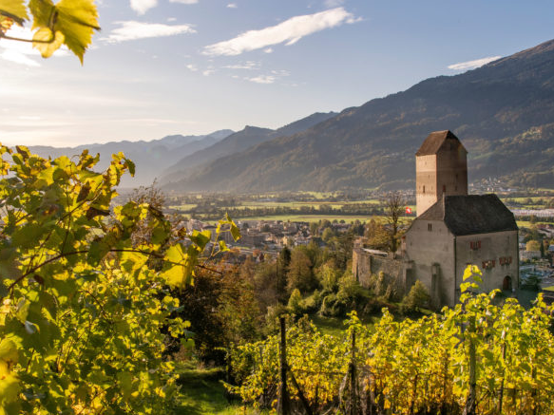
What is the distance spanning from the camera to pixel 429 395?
26.6 ft

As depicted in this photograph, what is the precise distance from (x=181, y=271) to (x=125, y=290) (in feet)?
8.32

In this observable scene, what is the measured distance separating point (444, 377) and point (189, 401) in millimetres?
7862

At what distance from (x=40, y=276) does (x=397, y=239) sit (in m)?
43.8

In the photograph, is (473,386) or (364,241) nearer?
(473,386)

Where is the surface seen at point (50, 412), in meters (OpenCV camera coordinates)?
(-0.94, 0.85, 2.00)

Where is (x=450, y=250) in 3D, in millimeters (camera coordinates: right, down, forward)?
(11372, 2824, 32082)

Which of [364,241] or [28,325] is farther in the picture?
[364,241]

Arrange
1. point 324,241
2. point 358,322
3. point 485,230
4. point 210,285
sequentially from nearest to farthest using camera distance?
1. point 358,322
2. point 210,285
3. point 485,230
4. point 324,241

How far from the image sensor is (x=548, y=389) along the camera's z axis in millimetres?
6701

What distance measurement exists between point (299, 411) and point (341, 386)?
2.23m

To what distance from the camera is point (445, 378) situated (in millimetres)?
7864

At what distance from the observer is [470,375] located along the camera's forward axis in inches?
226

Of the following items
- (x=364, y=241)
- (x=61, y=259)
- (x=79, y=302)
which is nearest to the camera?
(x=61, y=259)

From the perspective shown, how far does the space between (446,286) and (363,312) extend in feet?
20.0

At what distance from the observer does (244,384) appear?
38.9 feet

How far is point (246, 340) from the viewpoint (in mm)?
18962

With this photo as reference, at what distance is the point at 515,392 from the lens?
6873mm

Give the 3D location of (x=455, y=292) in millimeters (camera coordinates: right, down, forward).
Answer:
(11620, 5596, 31897)

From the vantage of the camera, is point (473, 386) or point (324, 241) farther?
point (324, 241)

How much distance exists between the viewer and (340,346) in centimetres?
920

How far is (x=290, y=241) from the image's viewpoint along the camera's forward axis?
64.6 meters

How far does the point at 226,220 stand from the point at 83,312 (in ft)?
4.95
